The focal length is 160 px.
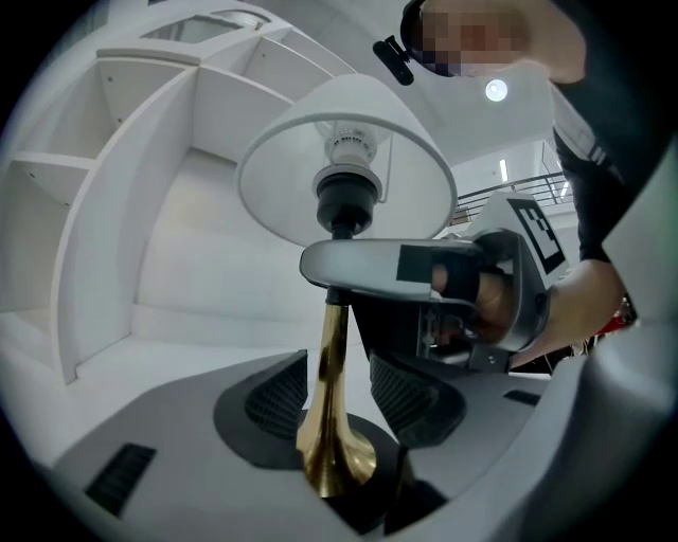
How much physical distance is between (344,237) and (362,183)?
50mm

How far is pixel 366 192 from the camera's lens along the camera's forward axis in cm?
12.6

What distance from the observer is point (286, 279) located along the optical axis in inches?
17.60

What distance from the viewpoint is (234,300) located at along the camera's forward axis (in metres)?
0.350

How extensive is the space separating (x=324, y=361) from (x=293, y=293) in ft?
1.237

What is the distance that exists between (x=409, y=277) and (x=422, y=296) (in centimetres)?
1.5

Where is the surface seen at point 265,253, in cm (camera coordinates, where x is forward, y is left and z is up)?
(41.4, 20.1, 5.1)

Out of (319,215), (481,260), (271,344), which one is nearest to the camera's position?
(481,260)

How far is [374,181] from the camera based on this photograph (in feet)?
0.418

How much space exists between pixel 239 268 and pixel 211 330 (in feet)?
0.549

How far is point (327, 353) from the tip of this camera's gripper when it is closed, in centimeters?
1.8

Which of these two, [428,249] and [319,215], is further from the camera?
[319,215]

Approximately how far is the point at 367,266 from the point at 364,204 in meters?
0.056

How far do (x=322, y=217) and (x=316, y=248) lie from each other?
3.3cm

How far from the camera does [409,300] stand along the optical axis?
9.8cm

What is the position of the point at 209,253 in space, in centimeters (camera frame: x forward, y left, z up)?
(31.9, 31.0, 4.4)

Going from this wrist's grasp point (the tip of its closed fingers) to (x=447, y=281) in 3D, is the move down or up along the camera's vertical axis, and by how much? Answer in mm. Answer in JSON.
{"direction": "up", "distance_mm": 47}

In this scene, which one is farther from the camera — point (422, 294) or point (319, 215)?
point (319, 215)

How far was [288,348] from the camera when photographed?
16.73 inches

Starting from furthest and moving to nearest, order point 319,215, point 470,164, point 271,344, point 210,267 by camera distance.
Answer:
point 470,164 > point 271,344 > point 210,267 > point 319,215

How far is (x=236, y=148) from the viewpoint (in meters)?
0.309

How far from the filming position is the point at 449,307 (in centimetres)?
10.3

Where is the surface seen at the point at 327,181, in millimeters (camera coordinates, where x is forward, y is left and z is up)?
(125, 9, 77)

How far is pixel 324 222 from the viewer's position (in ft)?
0.439

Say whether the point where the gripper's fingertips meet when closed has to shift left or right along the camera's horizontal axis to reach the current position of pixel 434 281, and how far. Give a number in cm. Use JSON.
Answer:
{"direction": "right", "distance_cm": 5.6}

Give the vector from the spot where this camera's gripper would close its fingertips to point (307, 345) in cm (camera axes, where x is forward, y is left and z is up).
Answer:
(35.7, 10.5, -17.7)

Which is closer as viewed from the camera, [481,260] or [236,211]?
[481,260]
